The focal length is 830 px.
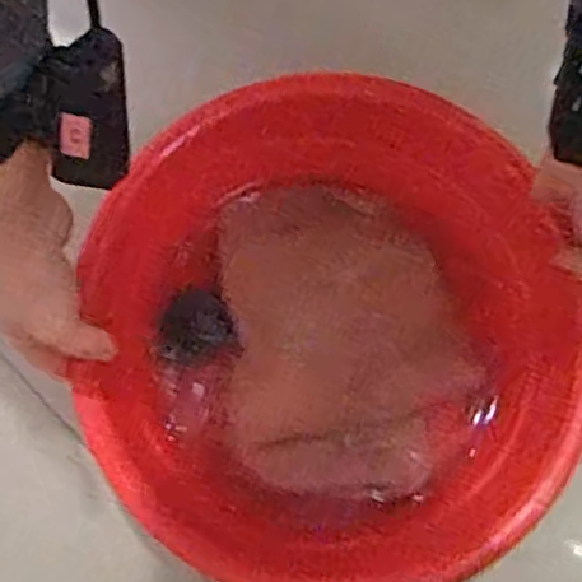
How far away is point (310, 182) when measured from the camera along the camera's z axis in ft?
2.144

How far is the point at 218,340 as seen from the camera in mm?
642

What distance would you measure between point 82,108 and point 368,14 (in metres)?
0.455

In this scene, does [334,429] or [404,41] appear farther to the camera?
[404,41]

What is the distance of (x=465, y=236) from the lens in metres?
0.619

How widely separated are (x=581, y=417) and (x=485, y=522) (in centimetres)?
9.2

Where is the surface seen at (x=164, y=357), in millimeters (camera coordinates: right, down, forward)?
(-96, 50, 631)

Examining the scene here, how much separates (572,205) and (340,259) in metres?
0.201

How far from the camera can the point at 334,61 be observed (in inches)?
29.75

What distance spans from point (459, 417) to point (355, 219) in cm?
17.1

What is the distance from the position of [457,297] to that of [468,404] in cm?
8.1

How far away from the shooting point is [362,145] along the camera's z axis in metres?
0.625

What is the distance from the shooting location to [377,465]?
624 mm

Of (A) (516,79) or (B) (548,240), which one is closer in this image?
(B) (548,240)

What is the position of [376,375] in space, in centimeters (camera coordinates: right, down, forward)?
(6.6, 6.5, 64.3)

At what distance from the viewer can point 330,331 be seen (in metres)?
0.651

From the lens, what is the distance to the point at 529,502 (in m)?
0.529

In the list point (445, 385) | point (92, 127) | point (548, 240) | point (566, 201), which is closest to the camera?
point (92, 127)

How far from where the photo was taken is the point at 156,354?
629 mm

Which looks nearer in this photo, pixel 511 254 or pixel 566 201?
pixel 566 201

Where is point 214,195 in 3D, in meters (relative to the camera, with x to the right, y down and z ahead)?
(-0.059, -0.074, 0.639)

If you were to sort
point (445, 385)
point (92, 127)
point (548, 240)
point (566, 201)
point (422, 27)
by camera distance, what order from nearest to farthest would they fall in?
point (92, 127) → point (566, 201) → point (548, 240) → point (445, 385) → point (422, 27)

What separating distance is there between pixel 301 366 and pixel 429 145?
0.194 m
